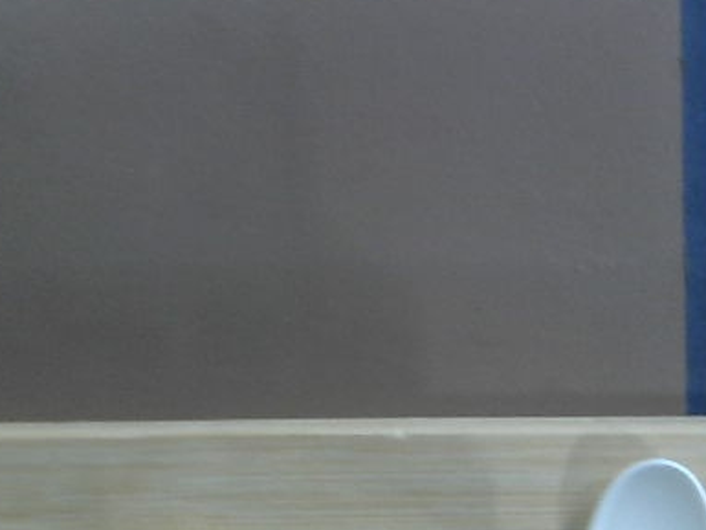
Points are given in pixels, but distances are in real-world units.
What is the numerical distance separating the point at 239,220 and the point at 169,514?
0.250 feet

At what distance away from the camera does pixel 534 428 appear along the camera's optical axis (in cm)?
20.6

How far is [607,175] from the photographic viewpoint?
8.76 inches

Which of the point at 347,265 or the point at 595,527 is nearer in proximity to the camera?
the point at 595,527

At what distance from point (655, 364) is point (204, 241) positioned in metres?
0.124

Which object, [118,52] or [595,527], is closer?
[595,527]

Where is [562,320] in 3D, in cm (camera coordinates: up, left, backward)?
(-1.5, -5.5, -22.1)

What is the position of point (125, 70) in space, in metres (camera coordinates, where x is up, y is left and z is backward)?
(0.051, 0.059, -0.235)

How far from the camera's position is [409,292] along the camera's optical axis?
22.6cm

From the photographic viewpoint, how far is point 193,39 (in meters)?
0.234

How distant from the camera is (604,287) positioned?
0.221m

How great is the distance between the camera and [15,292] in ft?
0.768

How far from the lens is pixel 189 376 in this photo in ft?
0.751

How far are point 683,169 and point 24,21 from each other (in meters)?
0.179

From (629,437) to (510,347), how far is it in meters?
0.039

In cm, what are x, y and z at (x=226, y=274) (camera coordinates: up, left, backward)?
(-0.3, 3.3, -23.0)

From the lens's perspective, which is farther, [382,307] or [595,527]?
[382,307]

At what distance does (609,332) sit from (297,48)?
0.367 feet

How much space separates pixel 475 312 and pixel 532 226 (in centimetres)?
2.7

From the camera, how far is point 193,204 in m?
0.232

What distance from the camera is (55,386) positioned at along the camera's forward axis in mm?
232
